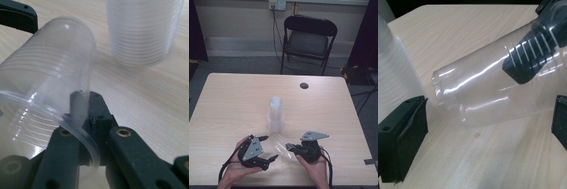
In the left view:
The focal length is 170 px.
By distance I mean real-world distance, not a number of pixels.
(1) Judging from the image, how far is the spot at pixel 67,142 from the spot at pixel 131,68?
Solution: 15.7 cm
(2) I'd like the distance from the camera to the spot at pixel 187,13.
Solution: 24.7 cm
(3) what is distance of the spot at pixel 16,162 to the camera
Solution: 5.3 cm
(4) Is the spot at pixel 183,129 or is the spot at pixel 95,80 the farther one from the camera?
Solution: the spot at pixel 95,80
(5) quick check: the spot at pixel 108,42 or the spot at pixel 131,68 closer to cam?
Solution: the spot at pixel 131,68
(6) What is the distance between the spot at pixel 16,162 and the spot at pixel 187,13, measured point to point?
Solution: 27.6 cm
